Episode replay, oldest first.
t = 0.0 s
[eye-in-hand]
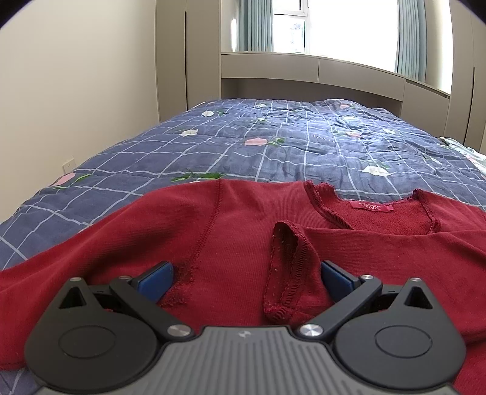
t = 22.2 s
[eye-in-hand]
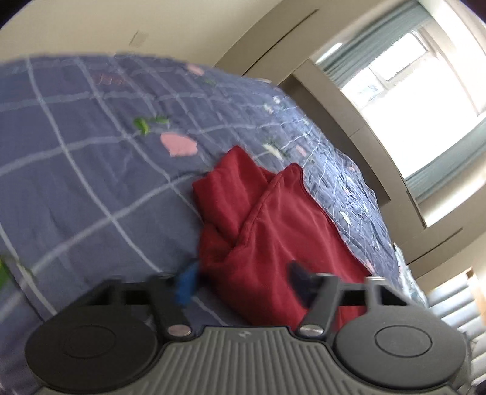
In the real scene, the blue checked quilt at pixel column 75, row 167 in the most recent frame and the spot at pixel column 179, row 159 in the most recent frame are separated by 0.105 metres, point to point.
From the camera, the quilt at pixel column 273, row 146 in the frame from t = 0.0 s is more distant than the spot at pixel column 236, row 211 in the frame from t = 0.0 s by 0.181 metres.
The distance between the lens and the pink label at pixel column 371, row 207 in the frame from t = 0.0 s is 0.227 metres.
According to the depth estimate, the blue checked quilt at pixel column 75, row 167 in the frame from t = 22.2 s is 0.121 metres from the camera.
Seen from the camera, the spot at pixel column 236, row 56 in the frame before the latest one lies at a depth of 1.356 metres.
